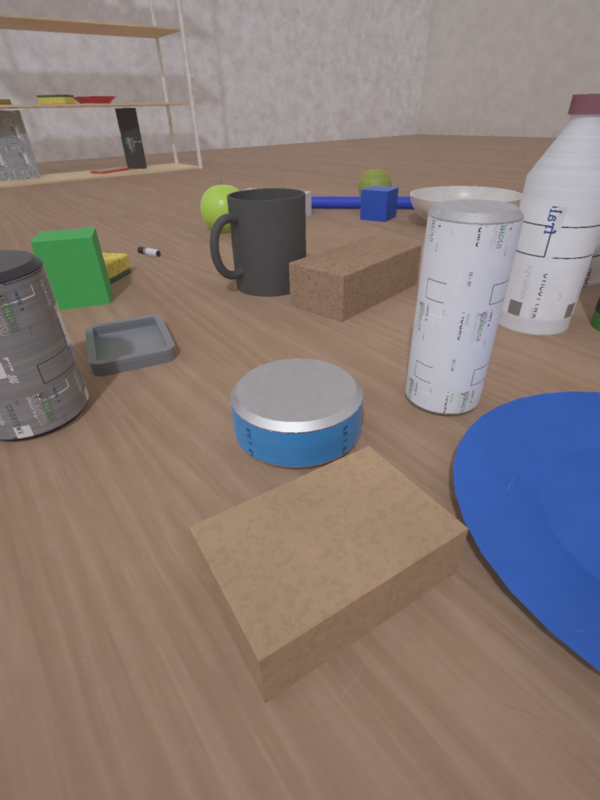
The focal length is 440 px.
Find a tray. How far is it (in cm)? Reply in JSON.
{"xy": [128, 343], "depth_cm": 41.3}
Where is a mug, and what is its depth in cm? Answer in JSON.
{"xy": [262, 239], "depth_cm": 48.0}
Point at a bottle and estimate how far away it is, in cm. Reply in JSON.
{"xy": [557, 226], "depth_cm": 36.4}
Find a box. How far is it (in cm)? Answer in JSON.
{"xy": [353, 276], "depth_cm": 43.5}
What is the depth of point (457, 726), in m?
0.154
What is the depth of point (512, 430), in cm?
27.4
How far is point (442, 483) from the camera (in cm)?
25.4
